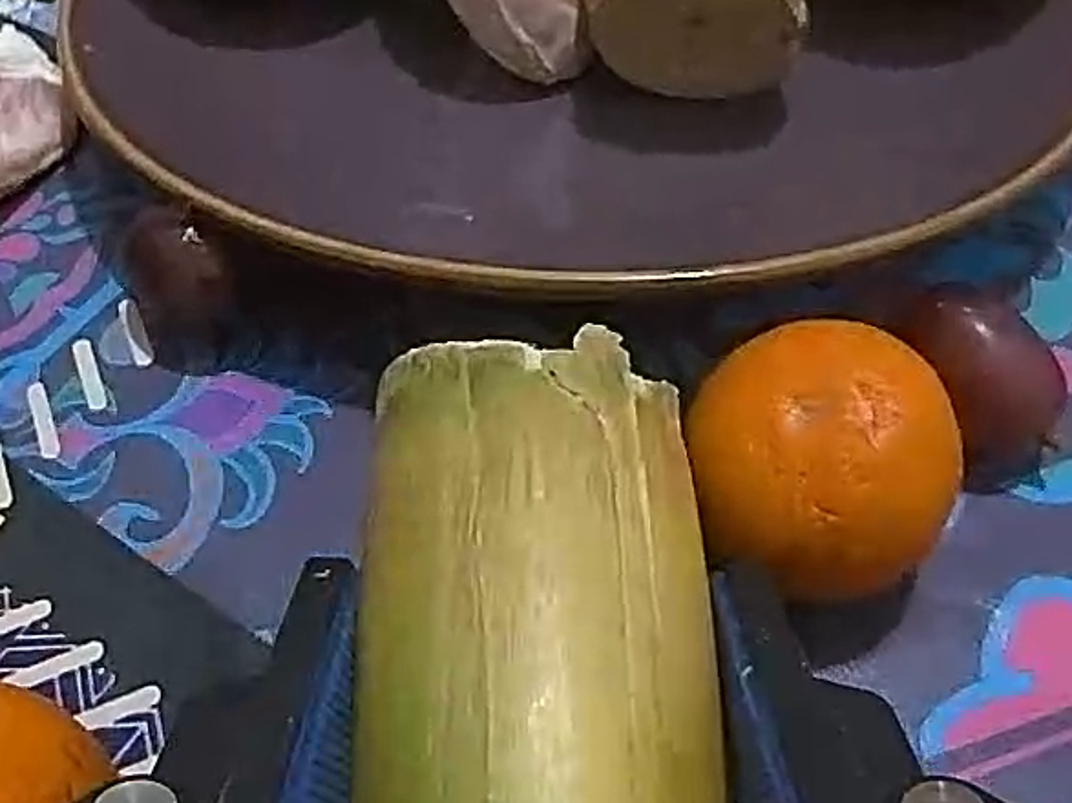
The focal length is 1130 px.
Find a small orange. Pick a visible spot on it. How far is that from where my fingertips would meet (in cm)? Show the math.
Where the fingertips would meet: at (534, 637), depth ≈ 12.9 cm
Small orange: at (826, 444), depth ≈ 12.0 cm
Ahead = object depth - fingertip depth = 12.0 - 12.9 = -0.9 cm
Right of the fingertips ≈ 3.2 cm
Down from the fingertips ≈ -2.4 cm
Straight-line distance = √(ahead² + right² + down²) = √((-0.9)² + 3.2² + (-2.4)²) = 4.1 cm
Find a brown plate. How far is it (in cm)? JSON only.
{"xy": [338, 123], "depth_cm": 18.3}
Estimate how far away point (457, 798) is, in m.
0.089
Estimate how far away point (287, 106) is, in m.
0.185
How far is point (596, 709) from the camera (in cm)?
9.4
